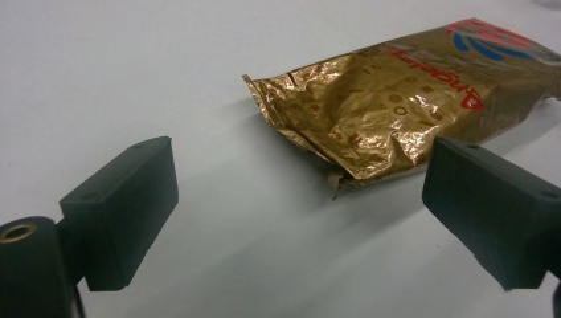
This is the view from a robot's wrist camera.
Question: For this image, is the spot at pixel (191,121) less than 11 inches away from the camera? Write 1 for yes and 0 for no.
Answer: 1

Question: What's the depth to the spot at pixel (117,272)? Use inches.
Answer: 2.6

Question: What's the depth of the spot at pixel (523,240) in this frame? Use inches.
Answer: 2.5

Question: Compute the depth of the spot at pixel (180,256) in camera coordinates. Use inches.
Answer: 4.8

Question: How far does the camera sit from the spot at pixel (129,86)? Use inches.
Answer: 7.1

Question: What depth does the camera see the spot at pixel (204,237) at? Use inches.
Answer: 5.0

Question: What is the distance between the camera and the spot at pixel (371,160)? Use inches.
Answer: 4.9

